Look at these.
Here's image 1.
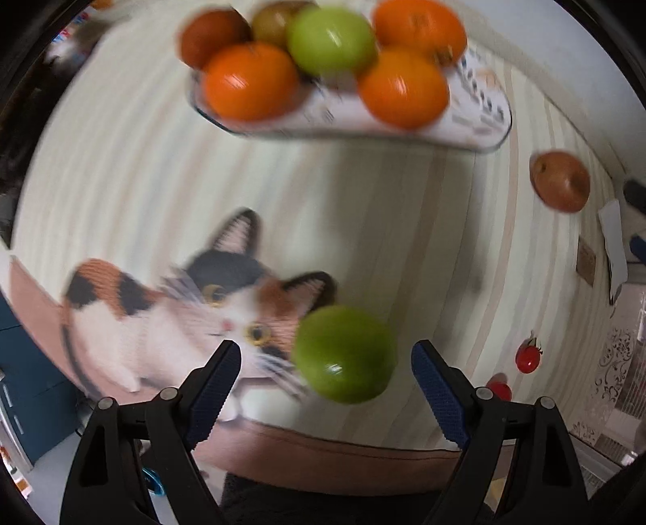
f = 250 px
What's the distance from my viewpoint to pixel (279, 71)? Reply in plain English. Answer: Pixel (279, 71) has a depth from the camera of 10.7 centimetres.
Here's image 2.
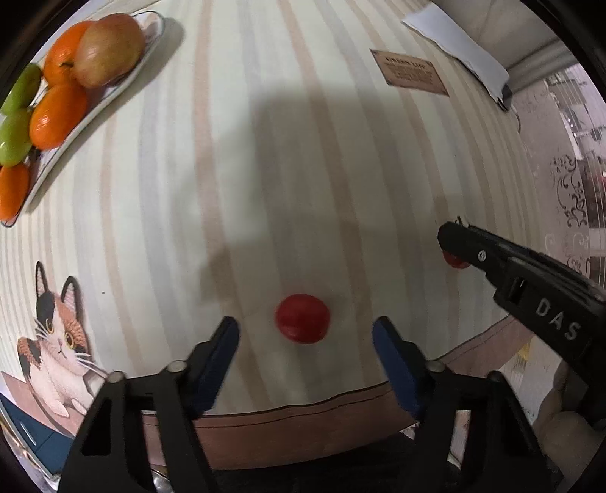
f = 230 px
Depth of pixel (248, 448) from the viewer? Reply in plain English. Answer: The estimated depth of pixel (248, 448) from the camera is 14.8 centimetres.
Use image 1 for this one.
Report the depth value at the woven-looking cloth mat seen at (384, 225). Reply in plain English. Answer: The distance from the camera to the woven-looking cloth mat seen at (384, 225) comes out to 16.6 centimetres.
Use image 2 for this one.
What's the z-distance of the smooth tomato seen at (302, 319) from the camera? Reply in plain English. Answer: In camera coordinates, the smooth tomato seen at (302, 319) has a depth of 13.7 centimetres.
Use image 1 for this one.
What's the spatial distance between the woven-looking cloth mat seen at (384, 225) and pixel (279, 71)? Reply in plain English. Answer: The actual distance between the woven-looking cloth mat seen at (384, 225) and pixel (279, 71) is close to 12.4 centimetres.
